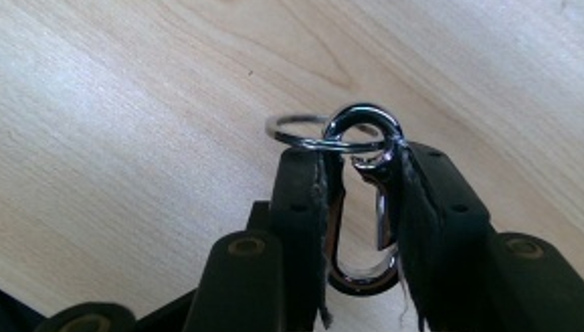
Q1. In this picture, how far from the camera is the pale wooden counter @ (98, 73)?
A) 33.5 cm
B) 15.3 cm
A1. B

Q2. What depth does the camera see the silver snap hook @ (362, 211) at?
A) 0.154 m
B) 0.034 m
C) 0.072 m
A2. A

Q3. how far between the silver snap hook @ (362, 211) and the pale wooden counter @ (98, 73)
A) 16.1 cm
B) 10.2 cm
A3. B

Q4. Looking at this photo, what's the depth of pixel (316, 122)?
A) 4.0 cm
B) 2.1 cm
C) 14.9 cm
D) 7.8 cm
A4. C

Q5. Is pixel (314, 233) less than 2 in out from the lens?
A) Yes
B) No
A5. B

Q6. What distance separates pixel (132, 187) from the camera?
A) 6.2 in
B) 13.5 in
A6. A

